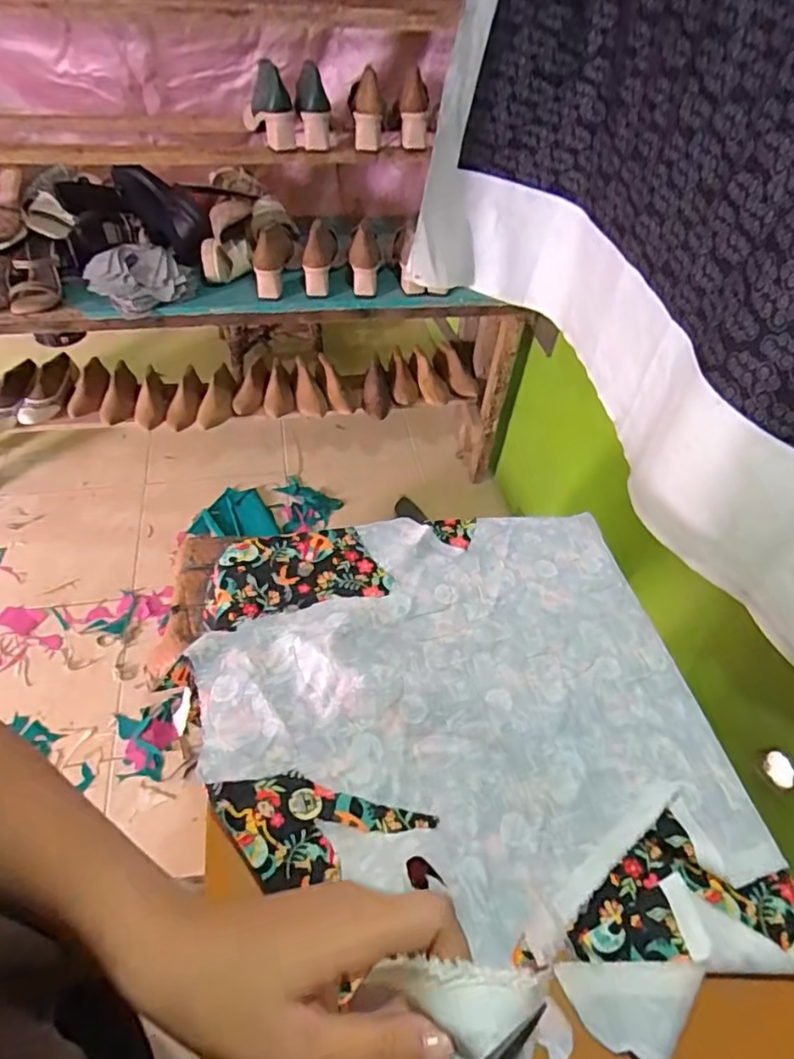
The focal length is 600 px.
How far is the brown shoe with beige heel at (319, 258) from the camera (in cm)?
124.8
